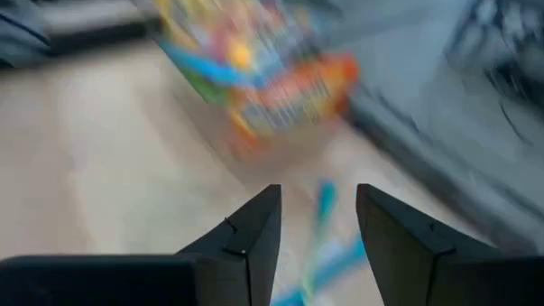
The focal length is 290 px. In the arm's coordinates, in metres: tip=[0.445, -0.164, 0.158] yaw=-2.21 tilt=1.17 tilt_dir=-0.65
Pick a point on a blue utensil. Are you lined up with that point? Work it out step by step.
Blue utensil: pixel (318, 243)
Going straight down, the gripper lands: below the image
Error right in the image ~ 0.020 m
Error up in the image ~ 0.059 m
Image right, in the arm's axes = (cos(yaw), sin(yaw)) = (cos(-2.21), sin(-2.21)) = (-0.597, -0.803)
Image up, in the arm's axes = (-sin(yaw), cos(yaw)) = (0.803, -0.597)
Move = error right * image right + error up * image up = 0.020 * (-0.597, -0.803) + 0.059 * (0.803, -0.597) = (0.035, -0.051) m
Target = tip + move = (0.445, -0.164) + (0.035, -0.051) = (0.480, -0.215) m
Length of the move = sqrt(0.035**2 + (-0.051)**2) = 0.062 m
Lined up (within 0.02 m)? 0.062 >= 0.02, so no
